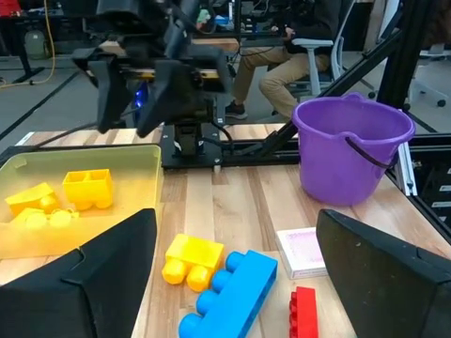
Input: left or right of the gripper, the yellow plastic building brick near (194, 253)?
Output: That's left.
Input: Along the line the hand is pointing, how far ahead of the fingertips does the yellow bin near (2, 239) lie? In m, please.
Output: About 0.231 m.
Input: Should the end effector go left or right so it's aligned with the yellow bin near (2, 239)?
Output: Left!
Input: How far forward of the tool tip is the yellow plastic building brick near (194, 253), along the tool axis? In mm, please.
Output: 215 mm forward.
